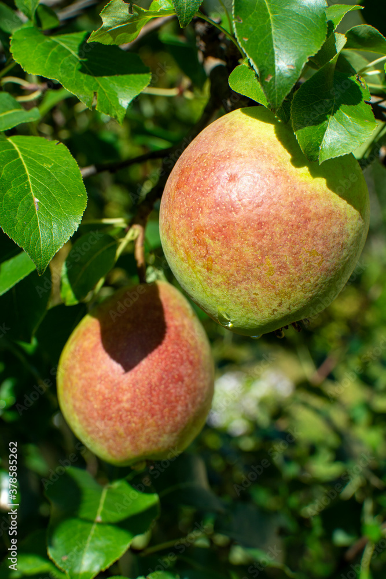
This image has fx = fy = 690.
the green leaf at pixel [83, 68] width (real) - 4.2 centimetres
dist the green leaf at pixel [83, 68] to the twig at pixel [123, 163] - 6.1 centimetres
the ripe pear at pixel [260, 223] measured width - 7.5 centimetres
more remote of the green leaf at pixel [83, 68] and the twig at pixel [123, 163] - the twig
